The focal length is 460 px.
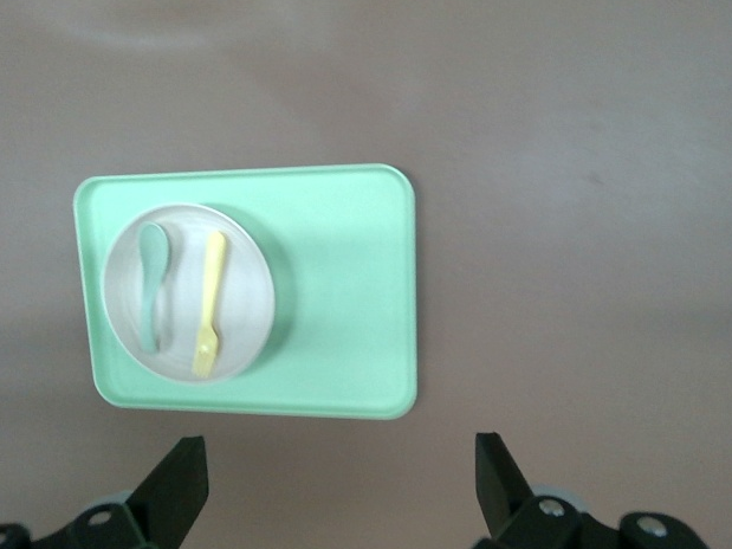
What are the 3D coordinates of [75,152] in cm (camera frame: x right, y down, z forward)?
(-32.8, -13.8, 51.5)

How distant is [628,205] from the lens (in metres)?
0.43

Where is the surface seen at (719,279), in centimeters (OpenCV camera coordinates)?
(33.5, 0.5, 42.5)

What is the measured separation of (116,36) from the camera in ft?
1.60

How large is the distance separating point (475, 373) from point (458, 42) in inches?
12.94

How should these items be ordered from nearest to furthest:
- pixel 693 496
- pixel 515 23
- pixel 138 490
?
pixel 138 490 → pixel 515 23 → pixel 693 496

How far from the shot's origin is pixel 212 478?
54.2cm

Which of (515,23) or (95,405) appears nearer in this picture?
(515,23)

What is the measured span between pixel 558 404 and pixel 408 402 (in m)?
0.15

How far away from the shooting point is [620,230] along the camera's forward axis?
43.3cm

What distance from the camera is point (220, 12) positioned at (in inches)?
18.38

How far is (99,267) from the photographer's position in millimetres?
528

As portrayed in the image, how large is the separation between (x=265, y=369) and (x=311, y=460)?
0.12 metres

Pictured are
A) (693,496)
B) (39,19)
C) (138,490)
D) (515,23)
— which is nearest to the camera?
(138,490)

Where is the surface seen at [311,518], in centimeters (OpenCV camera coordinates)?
(-6.3, 28.4, 52.9)

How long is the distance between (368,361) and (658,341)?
28.9 centimetres

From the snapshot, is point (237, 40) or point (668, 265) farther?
point (237, 40)

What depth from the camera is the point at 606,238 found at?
43.6 centimetres

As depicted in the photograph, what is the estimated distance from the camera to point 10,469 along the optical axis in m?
0.59

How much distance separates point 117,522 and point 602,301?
1.471 feet

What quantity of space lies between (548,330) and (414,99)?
0.870 feet

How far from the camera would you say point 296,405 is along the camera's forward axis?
1.674ft

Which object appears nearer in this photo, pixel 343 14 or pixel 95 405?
pixel 343 14
